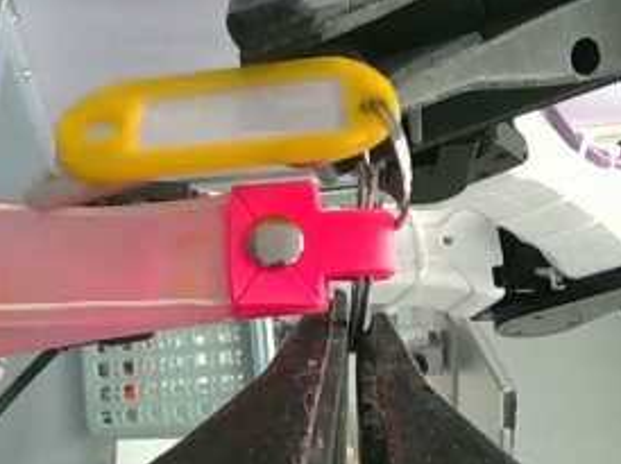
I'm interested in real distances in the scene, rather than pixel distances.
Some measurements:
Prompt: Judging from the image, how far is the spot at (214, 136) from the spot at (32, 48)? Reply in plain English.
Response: Approximately 67.1 cm.

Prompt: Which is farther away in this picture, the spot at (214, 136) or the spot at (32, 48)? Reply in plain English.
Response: That would be the spot at (32, 48).

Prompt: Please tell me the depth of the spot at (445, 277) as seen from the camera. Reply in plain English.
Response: The spot at (445, 277) sits about 53.3 cm away.

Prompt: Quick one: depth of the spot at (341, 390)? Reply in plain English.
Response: Somewhere near 10.6 cm.

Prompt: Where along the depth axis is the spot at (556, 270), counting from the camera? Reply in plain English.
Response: The camera is 52.4 cm from the spot at (556, 270).

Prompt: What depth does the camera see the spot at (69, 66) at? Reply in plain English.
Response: Roughly 77.5 cm from the viewpoint.

